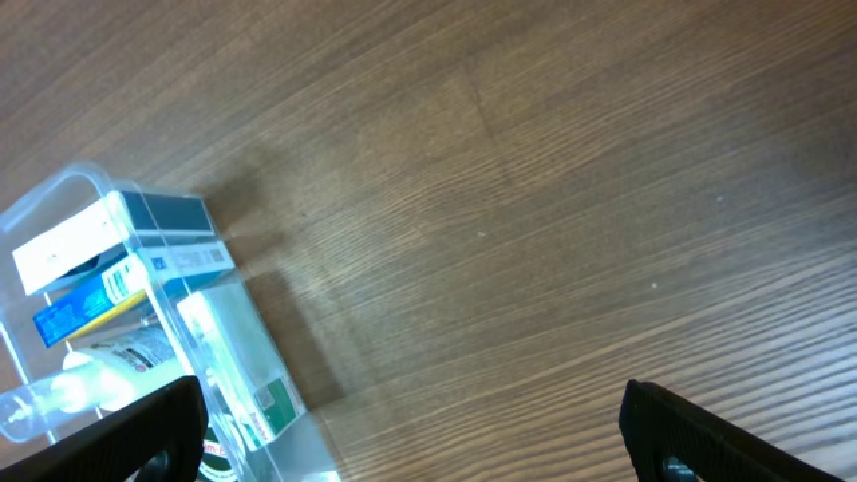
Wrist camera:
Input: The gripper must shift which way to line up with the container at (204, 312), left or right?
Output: For the container at (204, 312), it's left.
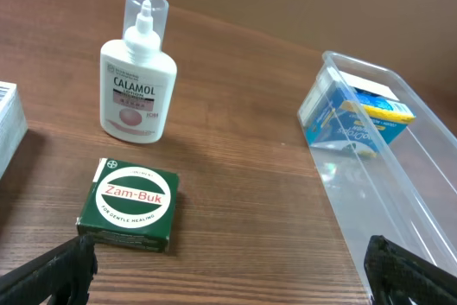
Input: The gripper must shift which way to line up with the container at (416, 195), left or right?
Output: For the container at (416, 195), it's right.
